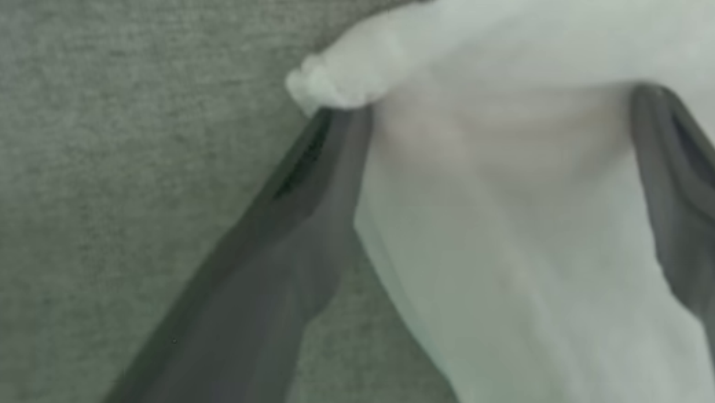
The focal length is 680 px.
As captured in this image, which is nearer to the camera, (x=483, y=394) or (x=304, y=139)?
(x=304, y=139)

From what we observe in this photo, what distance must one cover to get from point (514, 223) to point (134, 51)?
59 mm

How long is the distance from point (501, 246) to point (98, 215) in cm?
5.7

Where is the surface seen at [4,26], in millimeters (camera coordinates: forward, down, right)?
(88, -22, -43)

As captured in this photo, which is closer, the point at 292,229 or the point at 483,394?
the point at 292,229

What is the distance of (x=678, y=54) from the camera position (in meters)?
0.092

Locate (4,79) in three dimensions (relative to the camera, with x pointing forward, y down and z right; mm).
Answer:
(91, -16, -44)

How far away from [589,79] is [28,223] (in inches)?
3.16

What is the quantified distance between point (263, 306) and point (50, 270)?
4.2 centimetres

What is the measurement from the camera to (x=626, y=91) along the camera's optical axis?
0.314 ft

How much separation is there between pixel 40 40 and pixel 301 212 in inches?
1.57

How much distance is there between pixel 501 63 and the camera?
0.304 feet

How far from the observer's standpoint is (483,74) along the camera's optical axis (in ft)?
0.308

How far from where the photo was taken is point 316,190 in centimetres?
8.5

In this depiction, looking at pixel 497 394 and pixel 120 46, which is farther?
pixel 497 394

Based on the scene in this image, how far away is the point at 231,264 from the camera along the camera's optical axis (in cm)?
7.8

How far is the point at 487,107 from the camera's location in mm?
97

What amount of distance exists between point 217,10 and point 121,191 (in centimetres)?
2.9

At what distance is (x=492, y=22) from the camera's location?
86 mm

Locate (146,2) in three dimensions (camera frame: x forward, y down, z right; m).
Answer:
(0.086, -0.025, -0.026)

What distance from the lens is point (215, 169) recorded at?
96mm
